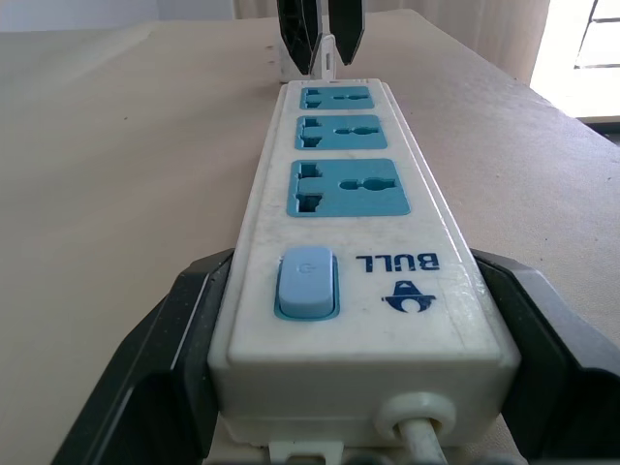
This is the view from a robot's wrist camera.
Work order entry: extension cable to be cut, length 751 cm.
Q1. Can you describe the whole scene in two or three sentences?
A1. A white power strip with blue socket panels and a blue switch lies on a pale, plain surface, with its white cord leading toward the camera. Dark gripper fingers sit on either side of its near end, and another pair of dark tips is visible near its far end. Bright light comes in at the upper right.

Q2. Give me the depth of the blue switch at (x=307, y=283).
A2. 7.4 cm

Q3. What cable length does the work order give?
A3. The work order gives a cable length of 751 cm.

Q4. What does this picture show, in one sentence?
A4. It shows a white and blue power strip lying between the dark fingers of a gripper.

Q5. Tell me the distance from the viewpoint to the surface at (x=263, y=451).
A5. 8.4 cm

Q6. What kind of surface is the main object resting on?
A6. A plain, pale beige surface

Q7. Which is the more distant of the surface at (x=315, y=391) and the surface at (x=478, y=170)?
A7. the surface at (x=478, y=170)

